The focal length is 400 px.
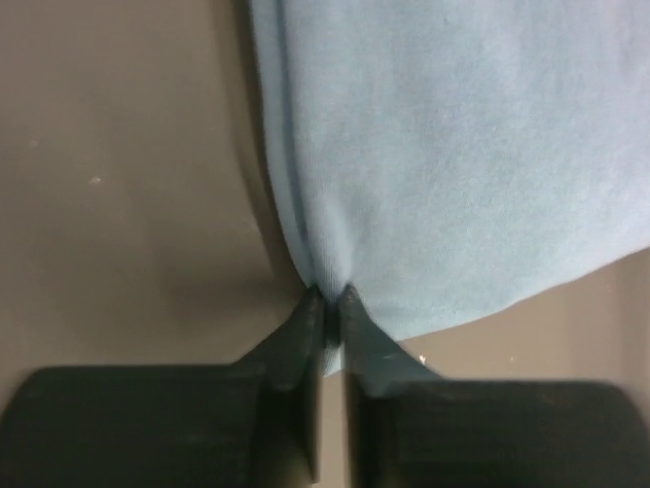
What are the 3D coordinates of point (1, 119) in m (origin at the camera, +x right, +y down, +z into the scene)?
(-0.077, -0.029, 0.095)

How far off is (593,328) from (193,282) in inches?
11.47

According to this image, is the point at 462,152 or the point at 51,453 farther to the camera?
the point at 462,152

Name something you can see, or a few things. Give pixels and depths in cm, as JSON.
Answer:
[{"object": "bare brown-grey table", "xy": [118, 183], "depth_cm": 11.1}, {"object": "grey-blue t-shirt", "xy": [457, 151], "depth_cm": 15.4}]

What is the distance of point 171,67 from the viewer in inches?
4.38

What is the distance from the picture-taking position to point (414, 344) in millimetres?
190

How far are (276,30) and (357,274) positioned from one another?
8.5cm

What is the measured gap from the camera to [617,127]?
0.603 ft

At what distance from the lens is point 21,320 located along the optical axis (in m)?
0.106

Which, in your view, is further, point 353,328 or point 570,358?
point 570,358

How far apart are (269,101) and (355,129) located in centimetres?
3.1

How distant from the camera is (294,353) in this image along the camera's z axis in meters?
0.085

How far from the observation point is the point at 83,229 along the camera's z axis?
0.358 feet

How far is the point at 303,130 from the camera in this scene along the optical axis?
13.0 centimetres

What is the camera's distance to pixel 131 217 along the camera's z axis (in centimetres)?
11.5

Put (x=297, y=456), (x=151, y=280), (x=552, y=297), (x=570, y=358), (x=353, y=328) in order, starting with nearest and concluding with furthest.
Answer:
(x=297, y=456) < (x=353, y=328) < (x=151, y=280) < (x=552, y=297) < (x=570, y=358)

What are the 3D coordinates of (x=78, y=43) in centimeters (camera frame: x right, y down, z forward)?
(-6.1, -5.0, 10.0)
